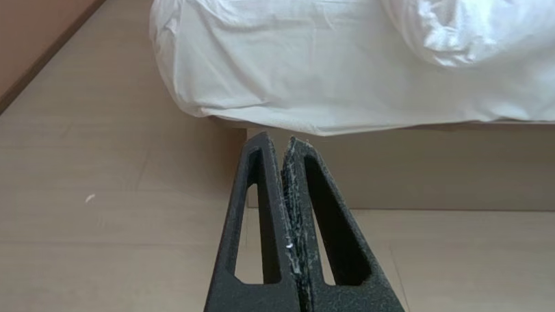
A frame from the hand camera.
So how far is point (524, 269) from point (135, 94), in inches? Reply in plain English. Answer: They're about 51 inches apart.
Depth check: which is nearer the camera, point (521, 216) or point (196, 100)? Reply in plain English. Answer: Pretty sure it's point (196, 100).
Would you say point (388, 88) sits under 69 inches away from the camera? Answer yes or no. Answer: yes
distance point (9, 237) and point (521, 216)
(Unit: inches) Reply in plain English. Answer: 49 inches
Along the viewing direction, how far away is point (207, 163), in inches? Reply in plain English. Answer: Its depth is about 50 inches.
Estimate the distance from the camera to point (524, 269). (Unit: inches) Reply in plain English. Answer: Point (524, 269) sits about 39 inches away.
Range to point (135, 94), in inches? Reply in plain English. Answer: I'd estimate 62 inches.
